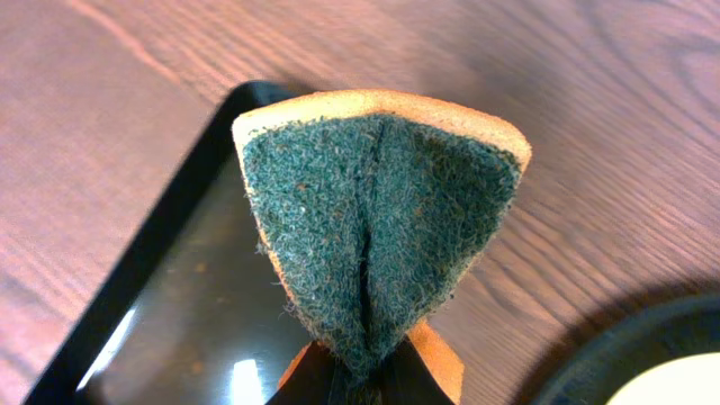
To fit around the sponge, the fingers should spread 4.5 cm.
Along the camera's viewing axis, the sponge is 6.7 cm out.
